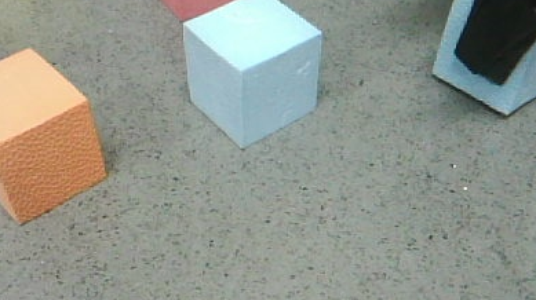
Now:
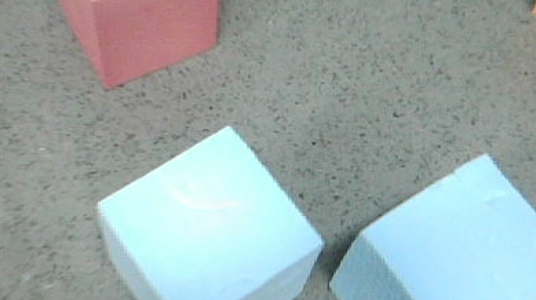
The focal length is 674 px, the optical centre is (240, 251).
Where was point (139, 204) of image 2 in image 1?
[209, 23]
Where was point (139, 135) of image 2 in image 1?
hidden
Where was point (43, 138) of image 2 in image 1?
[142, 46]
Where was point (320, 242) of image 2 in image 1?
[319, 33]
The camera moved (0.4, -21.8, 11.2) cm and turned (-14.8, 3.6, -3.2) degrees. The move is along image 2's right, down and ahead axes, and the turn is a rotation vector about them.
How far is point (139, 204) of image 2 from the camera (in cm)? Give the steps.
In image 1: (209, 23)
Lens distortion: small
Corrected for the turn = (209, 23) rotated by (14.8, -3.6, 3.2) degrees = (179, -200)
Shift in y = -200 − 204 = -404 px
Pixels from centre = -200 − 251 = -451 px
Depth = (focal length × move down − pixels from centre × move ahead) / shift = (674 × (-21.8) − (-451) × 11.2) / (-404) = (-14693.2 − (-5051.2)) / (-404) = -9642 / (-404) = 23.9 cm
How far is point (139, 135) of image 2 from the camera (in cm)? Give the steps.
In image 1: hidden, so can't triangulate
Estimated depth ≈ 32.0 cm
